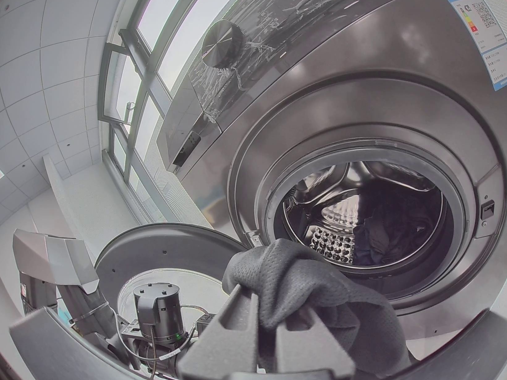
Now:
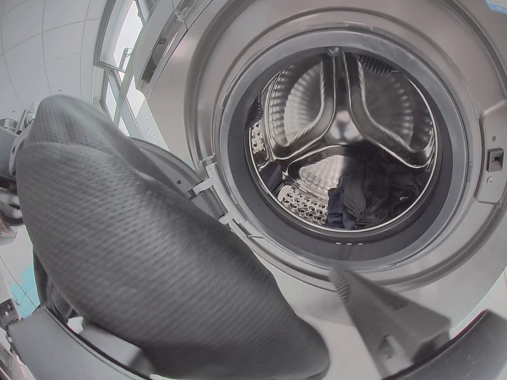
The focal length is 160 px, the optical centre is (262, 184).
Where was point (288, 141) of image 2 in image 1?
[308, 187]
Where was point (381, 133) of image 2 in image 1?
[391, 170]
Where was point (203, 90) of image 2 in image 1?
[244, 183]
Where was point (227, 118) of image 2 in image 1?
[272, 207]
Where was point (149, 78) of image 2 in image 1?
[181, 163]
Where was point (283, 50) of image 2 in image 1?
[320, 162]
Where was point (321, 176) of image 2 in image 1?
[341, 211]
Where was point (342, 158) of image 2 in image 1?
[359, 196]
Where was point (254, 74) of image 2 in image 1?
[296, 178]
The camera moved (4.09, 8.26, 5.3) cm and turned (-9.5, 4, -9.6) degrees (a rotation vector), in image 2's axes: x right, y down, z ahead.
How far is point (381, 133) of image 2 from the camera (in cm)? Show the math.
Match in image 1: (391, 170)
Lens distortion: too large to triangulate
Depth ≈ 32.6 cm
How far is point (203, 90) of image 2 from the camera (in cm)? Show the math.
Match in image 1: (244, 183)
Lens distortion: too large to triangulate
Depth ≈ 19.9 cm
